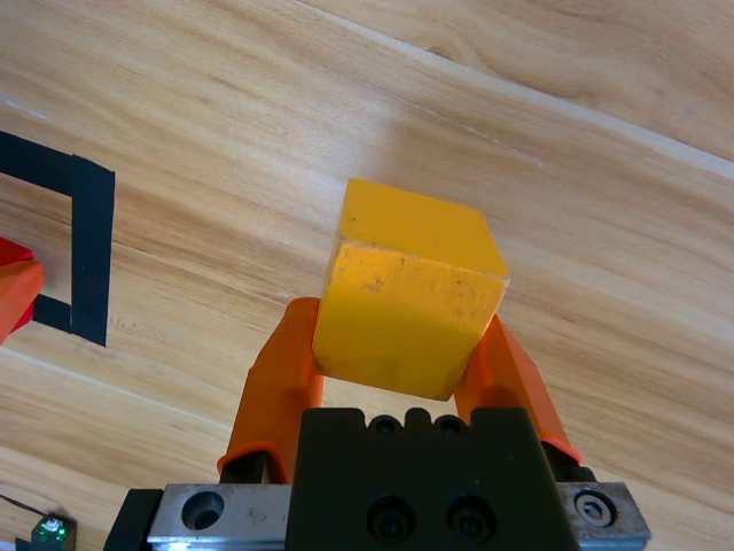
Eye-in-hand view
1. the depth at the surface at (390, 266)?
10.4 cm.
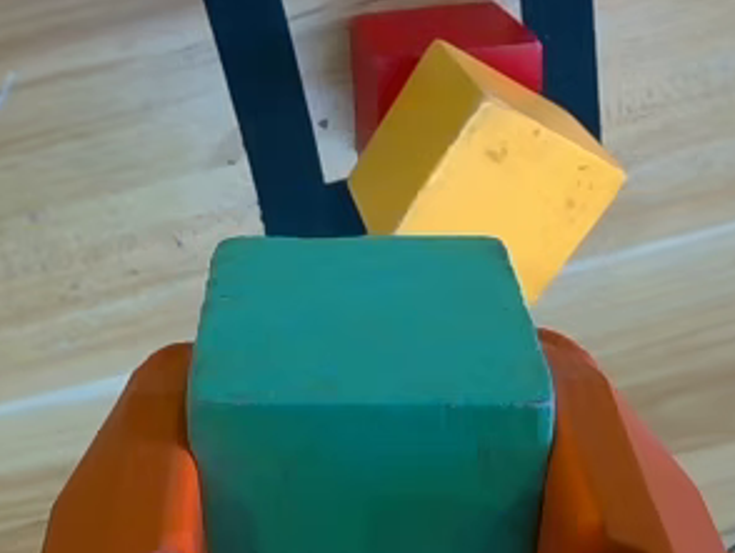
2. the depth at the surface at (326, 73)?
27.1 cm.
